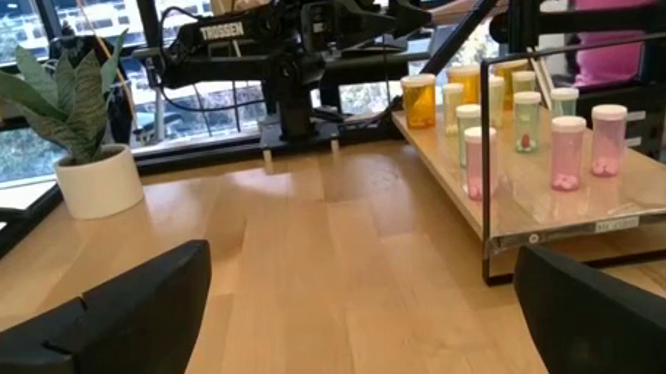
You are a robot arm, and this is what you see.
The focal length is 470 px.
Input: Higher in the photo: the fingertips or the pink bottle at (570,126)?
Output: The pink bottle at (570,126) is higher in the photo.
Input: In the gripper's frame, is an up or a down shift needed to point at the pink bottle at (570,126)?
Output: Move down.
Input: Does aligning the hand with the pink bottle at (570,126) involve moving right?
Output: Yes.
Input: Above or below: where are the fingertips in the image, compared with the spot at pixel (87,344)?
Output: In the image, the fingertips are above the spot at pixel (87,344).
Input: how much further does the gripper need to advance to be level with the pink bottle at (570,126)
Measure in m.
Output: I'd say 0.298m.
